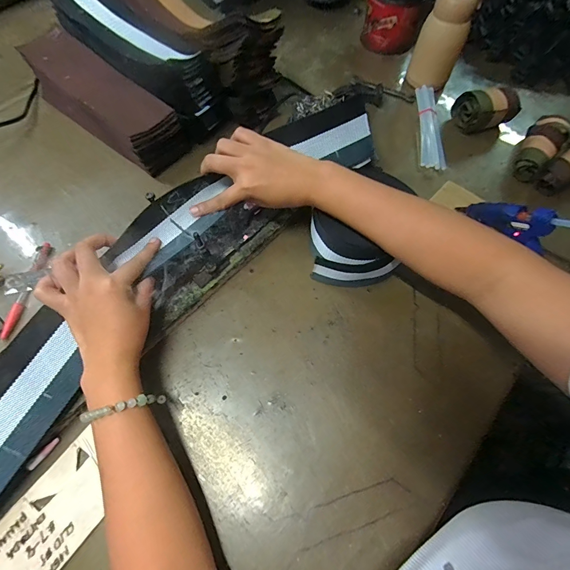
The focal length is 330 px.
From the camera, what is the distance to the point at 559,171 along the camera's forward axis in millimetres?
475

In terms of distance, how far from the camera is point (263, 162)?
0.360 m

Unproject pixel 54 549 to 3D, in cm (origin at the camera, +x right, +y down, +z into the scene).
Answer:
(-21.5, 24.7, 30.7)

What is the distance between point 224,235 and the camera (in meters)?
0.440

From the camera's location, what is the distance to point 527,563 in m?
0.211

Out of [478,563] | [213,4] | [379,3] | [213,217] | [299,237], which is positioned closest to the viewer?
[478,563]

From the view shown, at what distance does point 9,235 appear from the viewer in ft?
1.494

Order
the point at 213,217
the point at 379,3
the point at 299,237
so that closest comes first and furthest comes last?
the point at 213,217, the point at 299,237, the point at 379,3

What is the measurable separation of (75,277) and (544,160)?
0.628 m

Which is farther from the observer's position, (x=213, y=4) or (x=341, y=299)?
(x=213, y=4)

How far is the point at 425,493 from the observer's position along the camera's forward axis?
32.7 cm

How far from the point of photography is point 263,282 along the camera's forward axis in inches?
16.99

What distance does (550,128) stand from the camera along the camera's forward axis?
0.501 m

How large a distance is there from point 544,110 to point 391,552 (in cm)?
71.7

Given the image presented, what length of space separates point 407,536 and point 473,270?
259 millimetres

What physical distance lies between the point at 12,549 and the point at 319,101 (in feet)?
1.863

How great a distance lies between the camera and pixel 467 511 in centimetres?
29.1

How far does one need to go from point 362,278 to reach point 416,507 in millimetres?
242

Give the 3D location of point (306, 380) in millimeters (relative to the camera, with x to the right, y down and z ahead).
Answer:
(25, 110, 380)

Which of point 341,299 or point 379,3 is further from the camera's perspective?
point 379,3

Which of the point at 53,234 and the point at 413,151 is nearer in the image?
the point at 53,234

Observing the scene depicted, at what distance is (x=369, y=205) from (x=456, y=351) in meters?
0.208

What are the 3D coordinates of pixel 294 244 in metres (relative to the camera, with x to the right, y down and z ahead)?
(0.014, -0.056, 0.451)
